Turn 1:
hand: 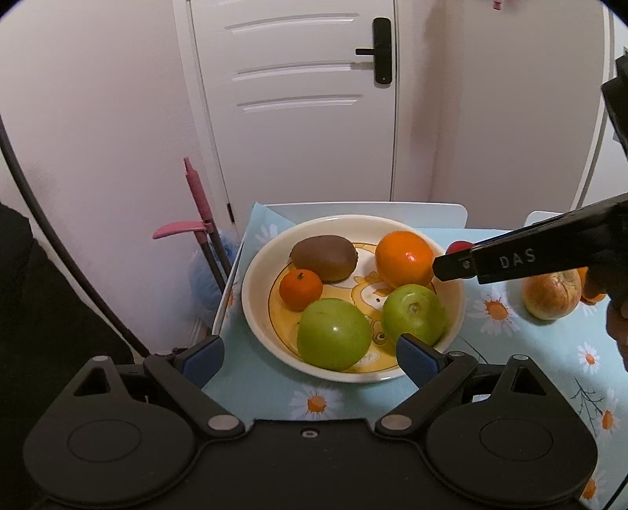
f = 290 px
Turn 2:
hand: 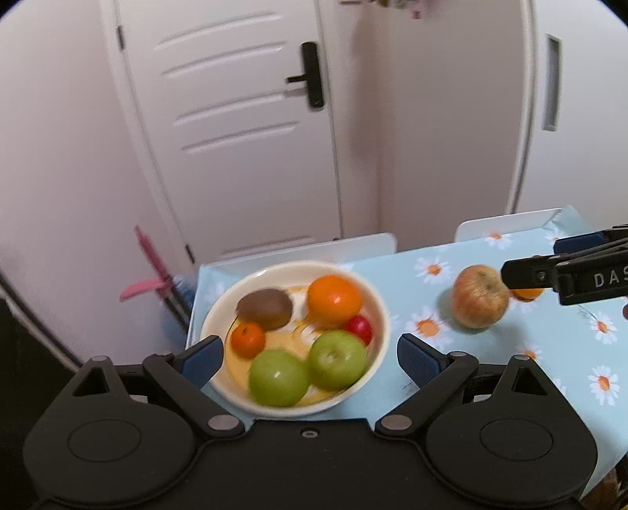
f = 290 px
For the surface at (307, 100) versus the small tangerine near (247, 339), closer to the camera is the small tangerine near (247, 339).
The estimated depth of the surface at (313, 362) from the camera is 252 mm.
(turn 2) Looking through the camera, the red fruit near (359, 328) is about 284 mm away.
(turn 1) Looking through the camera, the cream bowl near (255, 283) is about 269 mm away.
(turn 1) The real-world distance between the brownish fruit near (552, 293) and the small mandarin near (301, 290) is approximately 240 mm.
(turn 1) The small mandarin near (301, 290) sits 255 mm from the camera.
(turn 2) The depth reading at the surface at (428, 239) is 909 mm.
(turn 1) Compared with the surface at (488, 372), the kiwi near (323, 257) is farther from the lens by 194 mm.
